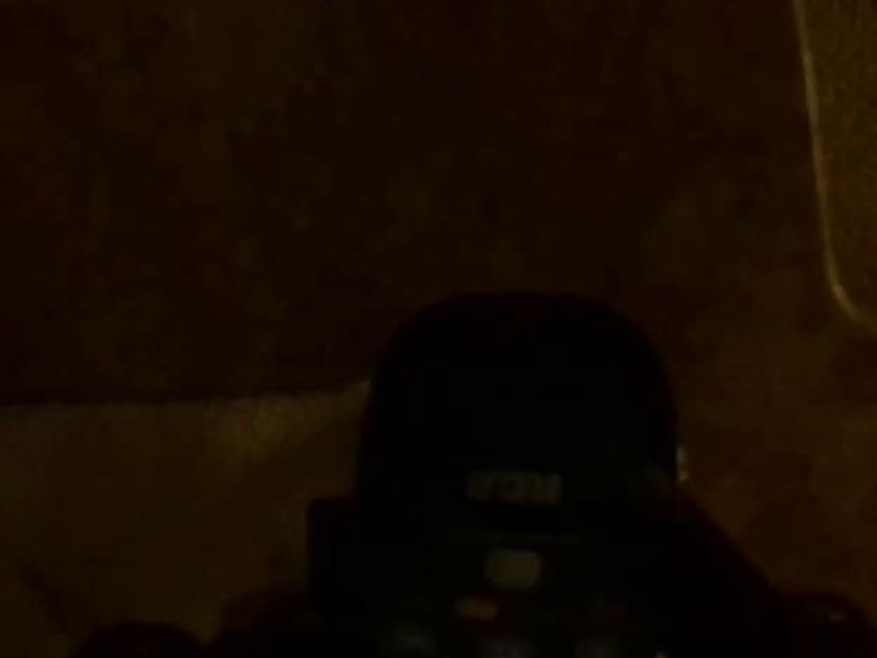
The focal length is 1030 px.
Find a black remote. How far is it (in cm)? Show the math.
Position in the image: (473, 566)
Edges: (310, 516), (636, 553)
Apparent size = sqrt((636 - 310)^2 + (553 - 516)^2) = 328 px
Physical size ≈ 4.9 cm
Depth = focal length * physical size / apparent size = 1030 * 4.9 / 328 = 15.4 cm
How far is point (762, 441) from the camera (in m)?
0.19
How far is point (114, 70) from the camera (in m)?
0.17
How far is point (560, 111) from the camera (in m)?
0.17
